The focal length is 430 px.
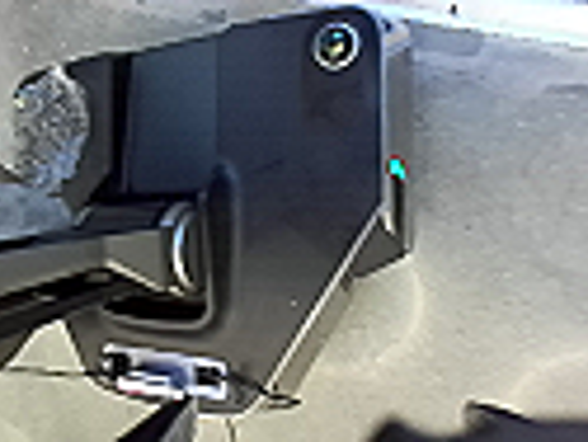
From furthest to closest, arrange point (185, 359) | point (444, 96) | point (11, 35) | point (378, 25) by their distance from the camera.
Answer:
point (11, 35), point (444, 96), point (185, 359), point (378, 25)

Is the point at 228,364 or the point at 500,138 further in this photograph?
the point at 500,138

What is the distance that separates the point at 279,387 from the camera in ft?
1.861

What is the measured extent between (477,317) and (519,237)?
156 millimetres

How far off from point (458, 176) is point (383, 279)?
0.225 meters

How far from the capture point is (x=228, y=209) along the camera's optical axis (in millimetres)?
563

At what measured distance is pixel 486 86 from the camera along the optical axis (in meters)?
0.701

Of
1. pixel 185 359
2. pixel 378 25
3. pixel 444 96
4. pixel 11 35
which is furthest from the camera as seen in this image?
pixel 11 35

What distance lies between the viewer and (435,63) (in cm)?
71.1

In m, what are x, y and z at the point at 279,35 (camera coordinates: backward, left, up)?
(-0.528, 0.018, 0.231)

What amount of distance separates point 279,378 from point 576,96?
609 millimetres

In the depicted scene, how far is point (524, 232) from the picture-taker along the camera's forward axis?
71.9cm

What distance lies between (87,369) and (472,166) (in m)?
0.713

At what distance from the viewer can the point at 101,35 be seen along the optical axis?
35.75 inches

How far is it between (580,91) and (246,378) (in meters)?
0.651

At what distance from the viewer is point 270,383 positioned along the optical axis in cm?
56.0

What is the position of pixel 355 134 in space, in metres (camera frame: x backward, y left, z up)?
(-0.507, -0.072, 0.103)

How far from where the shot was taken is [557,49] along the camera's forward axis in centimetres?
66.9

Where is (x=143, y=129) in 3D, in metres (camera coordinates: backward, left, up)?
(-0.628, 0.226, 0.138)

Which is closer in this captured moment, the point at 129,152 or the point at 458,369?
the point at 129,152

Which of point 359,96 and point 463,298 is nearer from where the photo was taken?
point 359,96

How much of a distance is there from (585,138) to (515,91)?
0.126 metres

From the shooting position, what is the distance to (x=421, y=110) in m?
0.729
